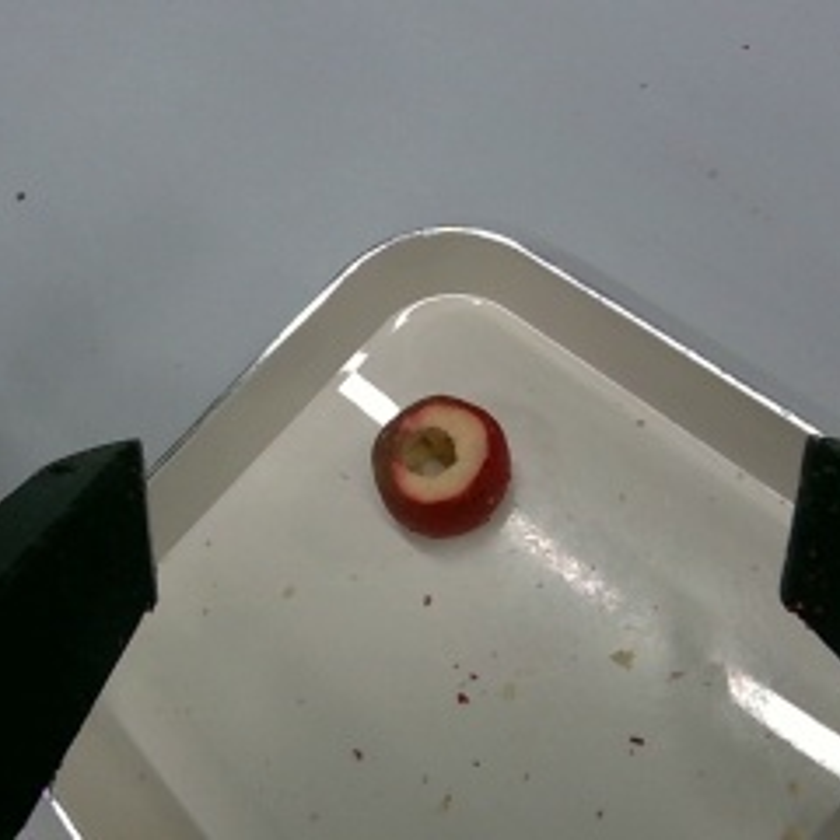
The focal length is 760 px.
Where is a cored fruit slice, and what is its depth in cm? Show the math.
Position in the image: (442, 460)
Endpoints: (382, 497), (501, 437)
Apparent size = √((501 − 382)² + (497 − 437)²) = 133 px
Physical size ≈ 2.7 cm
Distance = focal length × physical size / apparent size = 760 × 2.7 / 133 = 15.4 cm
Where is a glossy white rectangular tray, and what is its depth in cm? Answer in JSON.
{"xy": [544, 677], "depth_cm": 15.1}
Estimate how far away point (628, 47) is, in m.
0.208
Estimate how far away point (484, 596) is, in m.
0.159
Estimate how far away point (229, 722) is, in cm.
16.2
